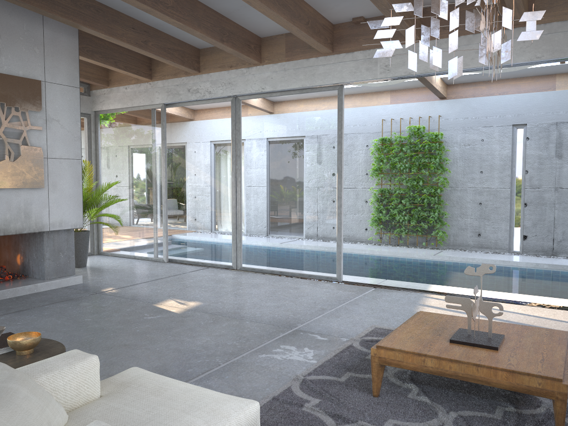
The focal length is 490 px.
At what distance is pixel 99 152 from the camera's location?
9.34m

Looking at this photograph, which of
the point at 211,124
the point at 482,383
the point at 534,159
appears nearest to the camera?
the point at 482,383

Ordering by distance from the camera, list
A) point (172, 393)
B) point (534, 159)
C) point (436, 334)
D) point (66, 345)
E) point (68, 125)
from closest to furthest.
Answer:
point (172, 393) < point (436, 334) < point (66, 345) < point (68, 125) < point (534, 159)

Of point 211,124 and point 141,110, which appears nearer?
point 211,124

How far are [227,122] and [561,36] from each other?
465 cm

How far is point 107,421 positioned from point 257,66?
233 inches

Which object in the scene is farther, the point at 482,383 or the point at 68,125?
the point at 68,125

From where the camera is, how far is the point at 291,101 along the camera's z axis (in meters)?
7.18

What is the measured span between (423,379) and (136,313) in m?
3.14

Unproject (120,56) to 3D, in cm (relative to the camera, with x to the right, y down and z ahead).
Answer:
(-261, -248, 782)

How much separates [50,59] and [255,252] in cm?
388

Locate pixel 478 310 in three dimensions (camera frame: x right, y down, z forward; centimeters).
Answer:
(133, 67, 336)

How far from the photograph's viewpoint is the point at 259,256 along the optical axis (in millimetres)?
7629

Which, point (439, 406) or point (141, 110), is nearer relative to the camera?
point (439, 406)

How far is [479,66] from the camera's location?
5690mm

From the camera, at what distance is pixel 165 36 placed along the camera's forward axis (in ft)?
23.5

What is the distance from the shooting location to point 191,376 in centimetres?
357

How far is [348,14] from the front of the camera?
6254mm

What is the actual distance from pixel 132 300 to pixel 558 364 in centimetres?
450

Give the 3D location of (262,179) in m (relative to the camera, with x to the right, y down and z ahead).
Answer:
(-0.34, -0.51, 7.53)

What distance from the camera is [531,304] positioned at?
560cm

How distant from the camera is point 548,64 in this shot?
28.3ft

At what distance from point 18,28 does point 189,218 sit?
12.2ft
